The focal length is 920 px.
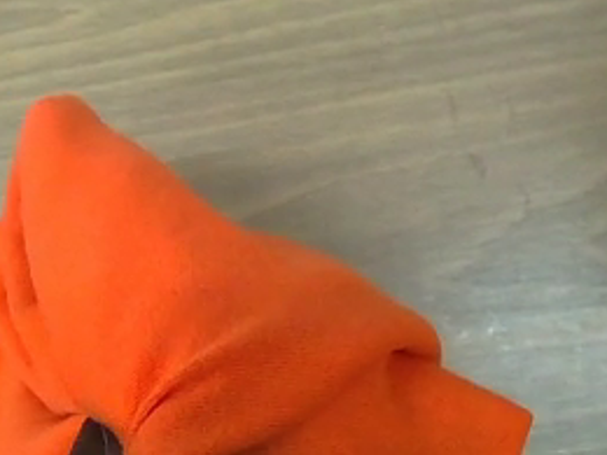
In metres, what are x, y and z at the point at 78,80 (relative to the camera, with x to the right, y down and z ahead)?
(-0.077, -0.050, 0.311)

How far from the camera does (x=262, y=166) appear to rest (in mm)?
300

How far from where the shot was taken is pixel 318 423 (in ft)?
0.47

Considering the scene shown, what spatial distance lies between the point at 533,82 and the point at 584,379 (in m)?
0.09

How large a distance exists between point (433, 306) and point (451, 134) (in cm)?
5.4

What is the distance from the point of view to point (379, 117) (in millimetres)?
299

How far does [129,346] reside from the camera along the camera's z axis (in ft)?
0.43

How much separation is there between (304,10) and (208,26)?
0.104ft

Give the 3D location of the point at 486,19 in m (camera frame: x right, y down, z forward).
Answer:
(0.055, -0.063, 0.300)

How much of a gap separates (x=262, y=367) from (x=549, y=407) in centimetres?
17.0

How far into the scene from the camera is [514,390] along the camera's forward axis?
0.921ft

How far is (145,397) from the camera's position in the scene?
0.410 ft

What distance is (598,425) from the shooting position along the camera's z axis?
277 millimetres

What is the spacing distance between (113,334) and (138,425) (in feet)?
0.06

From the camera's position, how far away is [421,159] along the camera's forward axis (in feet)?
0.97

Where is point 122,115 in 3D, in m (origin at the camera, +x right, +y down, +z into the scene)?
(-0.061, -0.037, 0.308)

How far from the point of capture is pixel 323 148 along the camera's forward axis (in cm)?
29.9
